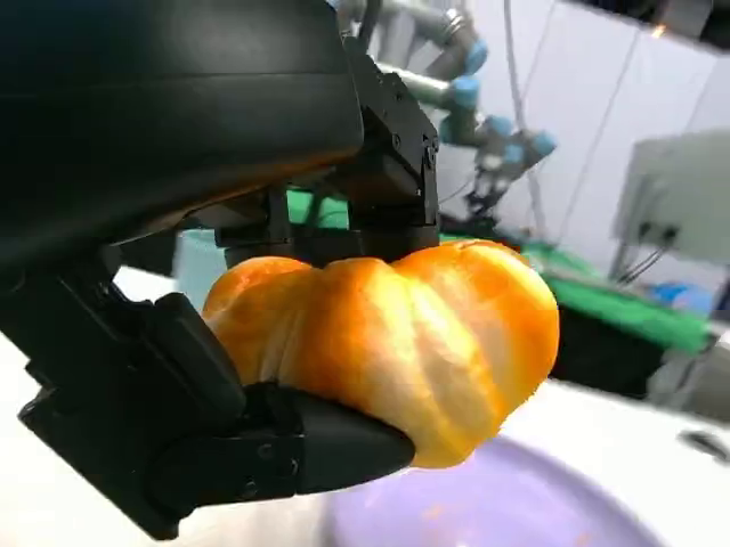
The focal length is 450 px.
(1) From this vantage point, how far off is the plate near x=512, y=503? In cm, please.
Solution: Looks like 27.5 centimetres.
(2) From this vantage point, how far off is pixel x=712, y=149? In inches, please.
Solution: Depth: 43.3 inches.
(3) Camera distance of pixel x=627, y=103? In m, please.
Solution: The camera is 1.676 metres from pixel x=627, y=103.
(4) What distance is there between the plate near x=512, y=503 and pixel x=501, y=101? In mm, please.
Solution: approx 1660 millimetres
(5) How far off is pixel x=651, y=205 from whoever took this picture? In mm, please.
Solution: The depth is 1255 millimetres.
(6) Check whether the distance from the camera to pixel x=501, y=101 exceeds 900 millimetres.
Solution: yes
